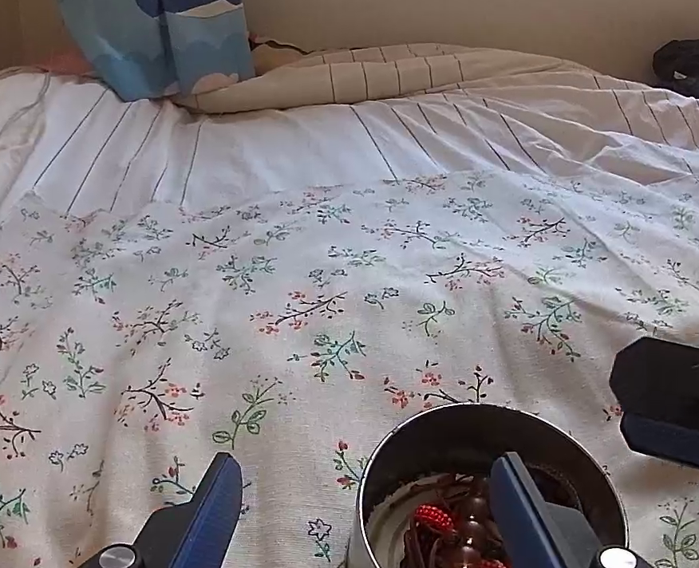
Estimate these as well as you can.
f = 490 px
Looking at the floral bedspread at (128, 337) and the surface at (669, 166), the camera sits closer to the floral bedspread at (128, 337).
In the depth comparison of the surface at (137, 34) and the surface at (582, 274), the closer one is the surface at (582, 274).
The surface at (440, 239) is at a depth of 39.1 centimetres.
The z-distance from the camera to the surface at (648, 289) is 28.5 centimetres.
